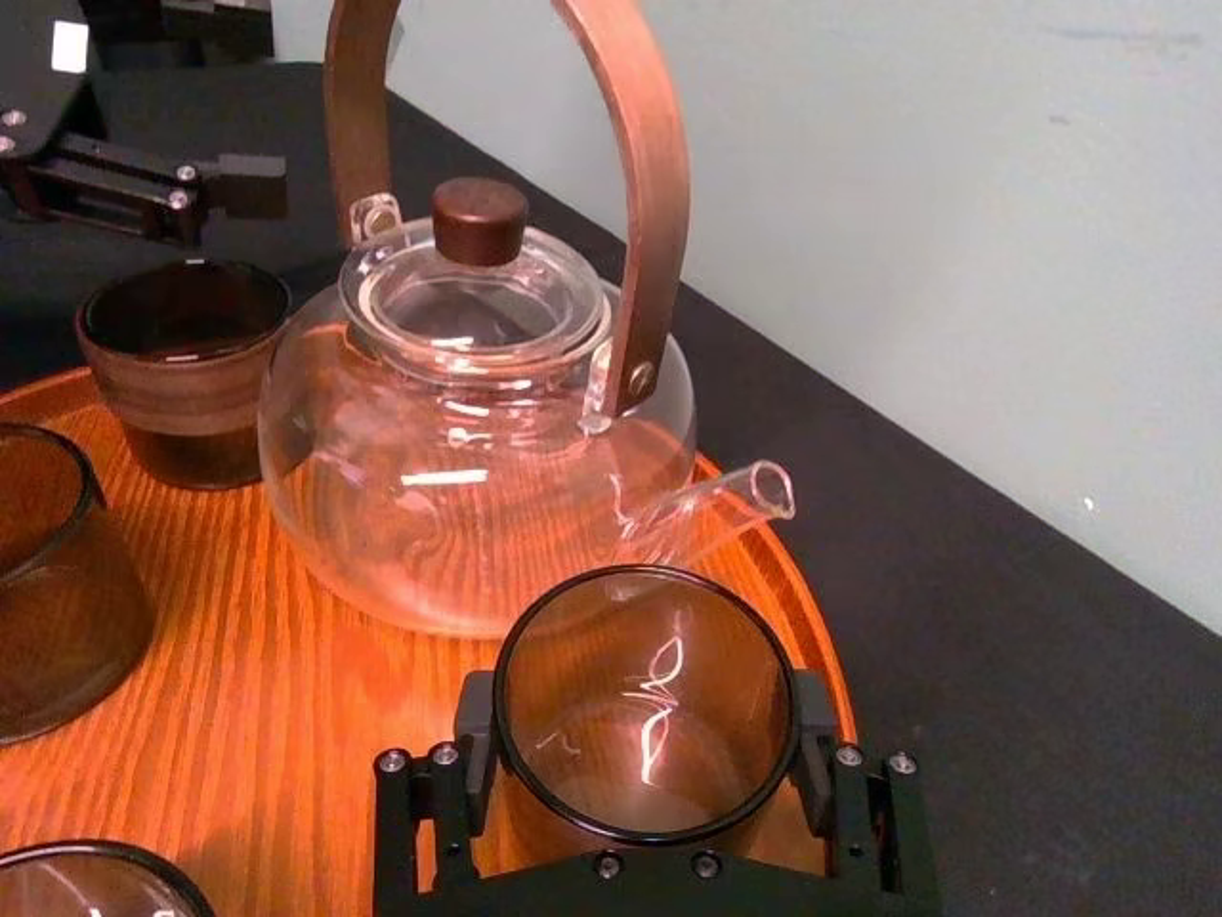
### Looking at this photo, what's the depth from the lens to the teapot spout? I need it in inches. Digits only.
8.2

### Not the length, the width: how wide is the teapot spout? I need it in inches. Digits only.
0.7

